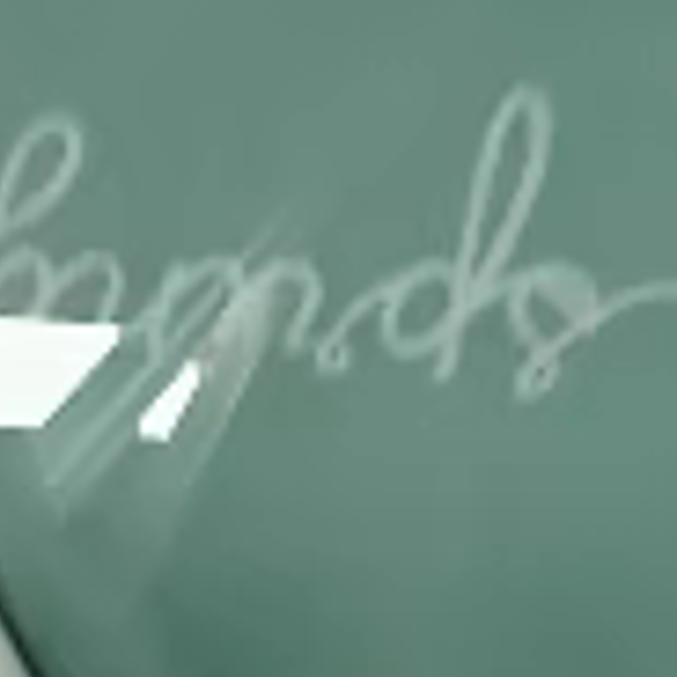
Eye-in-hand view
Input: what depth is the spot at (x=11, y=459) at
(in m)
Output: The z-distance from the camera to the spot at (x=11, y=459) is 0.281 m.
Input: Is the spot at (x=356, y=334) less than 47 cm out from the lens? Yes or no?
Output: Yes.
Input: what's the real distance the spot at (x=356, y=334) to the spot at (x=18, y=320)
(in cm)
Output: The direct distance between the spot at (x=356, y=334) and the spot at (x=18, y=320) works out to 5.7 cm.
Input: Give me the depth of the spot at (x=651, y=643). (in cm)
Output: The spot at (x=651, y=643) appears at a camera distance of 25.1 cm.
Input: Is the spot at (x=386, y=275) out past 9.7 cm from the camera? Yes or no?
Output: Yes.
